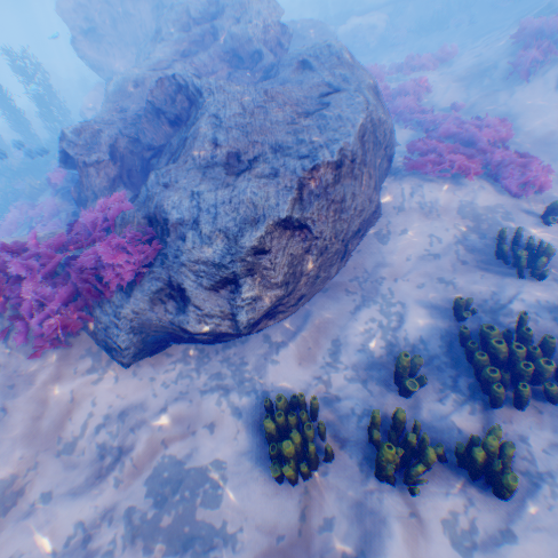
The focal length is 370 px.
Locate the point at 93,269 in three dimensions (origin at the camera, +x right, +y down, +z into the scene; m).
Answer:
(-3.06, -0.18, 5.86)

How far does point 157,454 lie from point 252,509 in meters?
1.49

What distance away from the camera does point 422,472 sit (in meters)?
4.84

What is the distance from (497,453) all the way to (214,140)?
6.28 meters

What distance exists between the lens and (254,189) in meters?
5.33

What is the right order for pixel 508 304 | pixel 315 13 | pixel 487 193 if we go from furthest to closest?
pixel 315 13
pixel 487 193
pixel 508 304

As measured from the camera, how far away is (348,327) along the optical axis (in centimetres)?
685

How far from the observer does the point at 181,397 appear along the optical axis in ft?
19.0

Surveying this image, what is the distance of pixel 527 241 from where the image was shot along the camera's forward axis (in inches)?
271

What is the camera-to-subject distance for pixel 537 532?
4299 millimetres

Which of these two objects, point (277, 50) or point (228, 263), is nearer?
point (228, 263)

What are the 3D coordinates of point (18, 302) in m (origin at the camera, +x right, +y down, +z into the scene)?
(-4.28, 0.37, 5.85)

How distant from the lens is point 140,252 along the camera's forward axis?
5794mm

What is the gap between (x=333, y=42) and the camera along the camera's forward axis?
8706 millimetres

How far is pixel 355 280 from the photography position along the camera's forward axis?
773 cm

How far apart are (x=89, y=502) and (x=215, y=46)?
13234mm

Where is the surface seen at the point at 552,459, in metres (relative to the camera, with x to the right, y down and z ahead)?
(3.30, 2.14, 4.85)

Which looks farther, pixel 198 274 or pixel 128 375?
pixel 128 375

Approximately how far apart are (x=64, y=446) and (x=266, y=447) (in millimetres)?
2818

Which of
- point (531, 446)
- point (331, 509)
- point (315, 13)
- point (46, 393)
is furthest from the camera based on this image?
point (315, 13)

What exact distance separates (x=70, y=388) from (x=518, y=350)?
6551 mm

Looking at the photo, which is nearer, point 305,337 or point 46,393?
point 46,393

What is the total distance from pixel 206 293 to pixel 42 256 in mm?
3484
